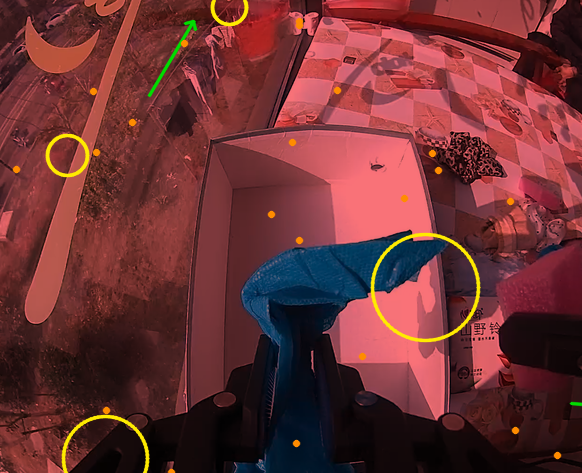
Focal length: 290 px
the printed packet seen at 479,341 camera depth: 215 millimeters
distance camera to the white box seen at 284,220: 341 millimeters
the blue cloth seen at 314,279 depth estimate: 90 millimeters
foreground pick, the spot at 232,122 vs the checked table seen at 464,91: The checked table seen at 464,91
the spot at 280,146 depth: 295 millimeters
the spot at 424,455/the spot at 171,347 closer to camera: The spot at 424,455
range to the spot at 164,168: 1272 millimeters
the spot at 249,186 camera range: 358 millimeters
